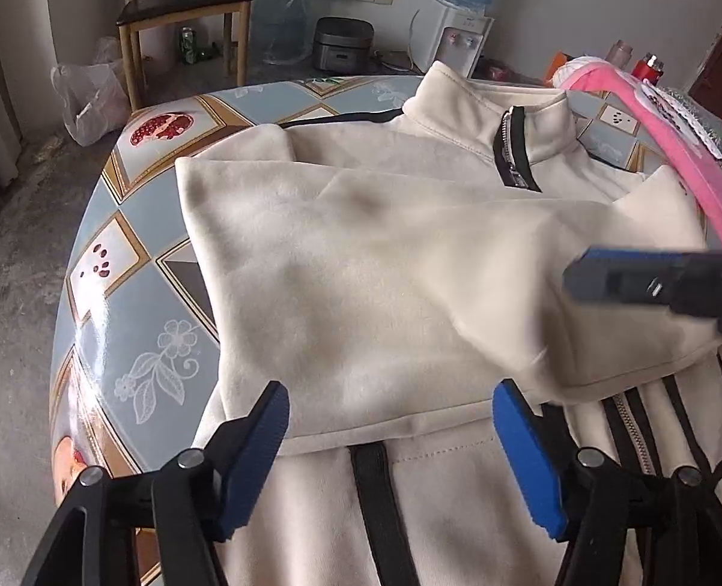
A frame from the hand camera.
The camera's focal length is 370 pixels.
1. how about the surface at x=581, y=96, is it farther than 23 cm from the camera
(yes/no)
Yes
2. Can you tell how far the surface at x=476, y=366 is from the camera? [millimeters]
183 mm
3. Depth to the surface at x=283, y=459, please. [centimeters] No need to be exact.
14 cm
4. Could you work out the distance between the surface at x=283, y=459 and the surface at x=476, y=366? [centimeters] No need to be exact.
11 cm
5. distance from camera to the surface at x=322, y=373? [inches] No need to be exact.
6 in
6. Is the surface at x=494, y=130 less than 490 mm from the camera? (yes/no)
Yes
